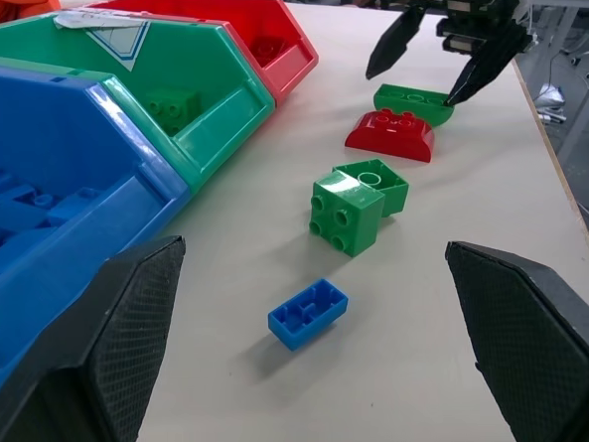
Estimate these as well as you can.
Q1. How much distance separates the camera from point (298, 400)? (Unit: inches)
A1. I'd say 5.7in.

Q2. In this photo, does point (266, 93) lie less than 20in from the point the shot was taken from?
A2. Yep.

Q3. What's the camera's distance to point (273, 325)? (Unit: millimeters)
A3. The depth is 157mm.

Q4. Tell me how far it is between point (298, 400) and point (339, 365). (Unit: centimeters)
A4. About 2.2cm.

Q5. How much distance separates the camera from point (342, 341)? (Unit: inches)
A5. Maybe 6.4in.

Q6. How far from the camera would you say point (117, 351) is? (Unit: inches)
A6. Looks like 2.5in.

